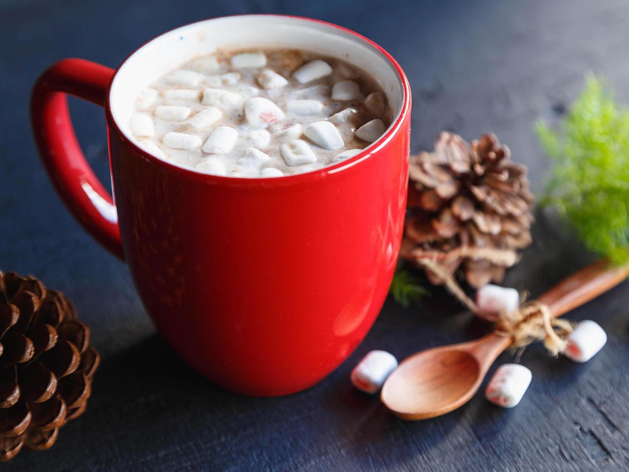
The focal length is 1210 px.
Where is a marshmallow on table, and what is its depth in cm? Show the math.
Location: (372, 371)
Endpoints: (355, 387), (391, 354)
Size in the image = sqrt((391 - 355)^2 + (387 - 354)^2) = 49 px
Physical size: about 1.5 cm
Depth = focal length * physical size / size in the image = 1210 * 1.5 / 49 = 37.0 cm
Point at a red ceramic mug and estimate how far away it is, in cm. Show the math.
Location: (237, 231)
Endpoints: (61, 61), (365, 332)
Size in the image = sqrt((365 - 61)^2 + (332 - 61)^2) = 407 px
Physical size: about 11.5 cm
Depth = focal length * physical size / size in the image = 1210 * 11.5 / 407 = 34.2 cm
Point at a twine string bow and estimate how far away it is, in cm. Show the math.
Location: (514, 320)
Endpoints: (417, 261), (566, 343)
Size in the image = sqrt((566 - 417)^2 + (343 - 261)^2) = 170 px
Physical size: about 5.5 cm
Depth = focal length * physical size / size in the image = 1210 * 5.5 / 170 = 39.1 cm
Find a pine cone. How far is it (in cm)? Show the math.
Location: (466, 209)
Endpoints: (457, 295), (472, 141)
Size in the image = sqrt((472 - 457)^2 + (295 - 141)^2) = 155 px
Physical size: about 5.2 cm
Depth = focal length * physical size / size in the image = 1210 * 5.2 / 155 = 40.6 cm
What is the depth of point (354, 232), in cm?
33.1
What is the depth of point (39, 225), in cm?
42.7
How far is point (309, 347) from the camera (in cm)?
35.4
